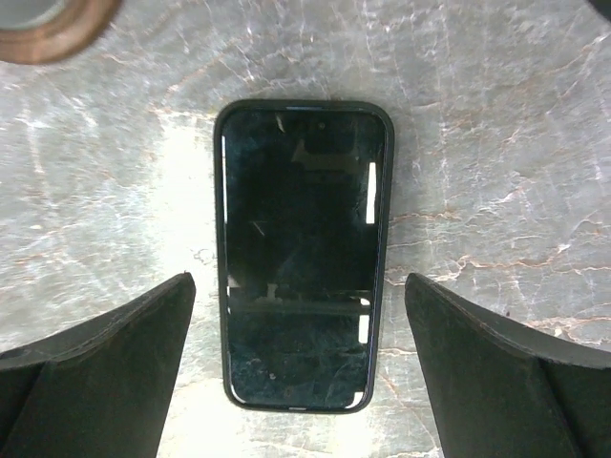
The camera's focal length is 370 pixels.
Work out how far the spot at <215, 434> is from the camera's viewpoint. Tell me briefly.
209 millimetres or so.
Give me the range from the camera to the black phone at <304, 252>. Tell me briefly.
Close to 167 millimetres.
If you measured from the camera, would the spot at <175, 397> or the spot at <470, 208> be closer? Tell me briefly.
The spot at <470, 208>, it seems.
As seen in the photo, which lies farther from the camera: the spot at <208, 334> or the spot at <479, 162>? Tell me briefly.
The spot at <208, 334> sits farther back.
Say the depth of the spot at <496, 307>. Tell me briefly.
The spot at <496, 307> sits about 184 millimetres away.
Estimate depth: the spot at <474, 282>. Tell me briefly.
Close to 181 millimetres.
